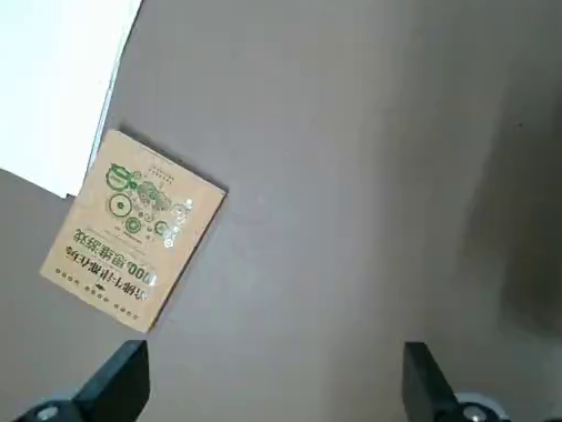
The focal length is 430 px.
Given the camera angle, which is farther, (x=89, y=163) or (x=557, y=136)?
(x=89, y=163)

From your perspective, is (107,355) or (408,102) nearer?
(408,102)

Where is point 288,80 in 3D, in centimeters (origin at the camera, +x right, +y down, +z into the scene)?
(1.0, -16.7, 55.0)

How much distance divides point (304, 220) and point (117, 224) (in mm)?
251

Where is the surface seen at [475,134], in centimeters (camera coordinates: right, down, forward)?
(24.9, -9.7, 53.8)

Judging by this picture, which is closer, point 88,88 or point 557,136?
point 557,136

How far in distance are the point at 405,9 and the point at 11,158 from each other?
55.6 cm

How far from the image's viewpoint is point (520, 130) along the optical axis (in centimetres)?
53.1

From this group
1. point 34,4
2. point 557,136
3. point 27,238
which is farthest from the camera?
point 27,238

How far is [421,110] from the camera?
539 millimetres

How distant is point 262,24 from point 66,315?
1.600 feet

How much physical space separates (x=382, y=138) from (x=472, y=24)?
6.91 inches

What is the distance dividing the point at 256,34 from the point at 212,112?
113mm

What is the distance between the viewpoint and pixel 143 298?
602 mm

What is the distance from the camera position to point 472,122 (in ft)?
1.757

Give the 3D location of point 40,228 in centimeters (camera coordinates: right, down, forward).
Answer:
(-33.4, 2.4, 61.3)

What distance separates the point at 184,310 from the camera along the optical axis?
611 millimetres

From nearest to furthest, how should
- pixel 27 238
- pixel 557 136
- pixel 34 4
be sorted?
pixel 557 136 < pixel 34 4 < pixel 27 238

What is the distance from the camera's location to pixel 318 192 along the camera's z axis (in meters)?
0.569

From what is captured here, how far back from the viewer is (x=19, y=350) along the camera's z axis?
648 mm

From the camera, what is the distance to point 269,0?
21.11 inches

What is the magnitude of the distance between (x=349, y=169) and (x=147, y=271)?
0.305m

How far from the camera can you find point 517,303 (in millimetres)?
567
